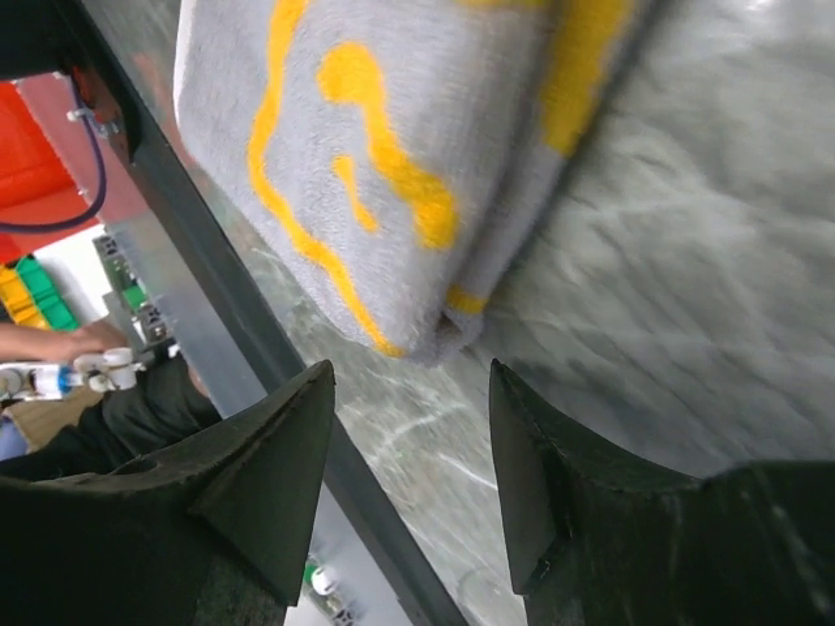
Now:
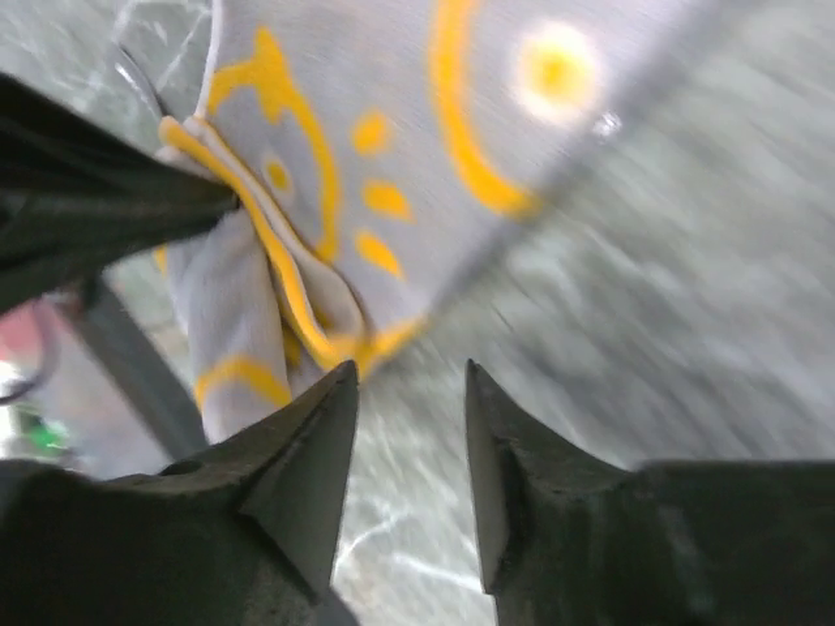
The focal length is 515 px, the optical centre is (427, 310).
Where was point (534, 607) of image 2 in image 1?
on the gripper
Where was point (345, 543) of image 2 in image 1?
[385, 430]
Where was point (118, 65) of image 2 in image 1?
out of view
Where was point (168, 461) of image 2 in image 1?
[223, 323]
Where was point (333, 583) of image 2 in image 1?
[375, 472]
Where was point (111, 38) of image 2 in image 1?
out of view
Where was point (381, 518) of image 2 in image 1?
[426, 409]
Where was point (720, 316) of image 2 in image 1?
out of view
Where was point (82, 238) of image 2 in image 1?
out of view
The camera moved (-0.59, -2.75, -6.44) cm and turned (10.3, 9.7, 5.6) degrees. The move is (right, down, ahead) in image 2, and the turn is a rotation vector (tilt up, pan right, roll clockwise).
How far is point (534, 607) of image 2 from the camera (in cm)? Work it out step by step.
Match in image 1: it moves with the camera, so can't triangulate
Depth by eye ≈ 6.3 cm
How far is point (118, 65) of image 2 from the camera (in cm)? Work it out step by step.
Match in image 1: out of view, so can't triangulate
Depth by eye ≈ 23.1 cm
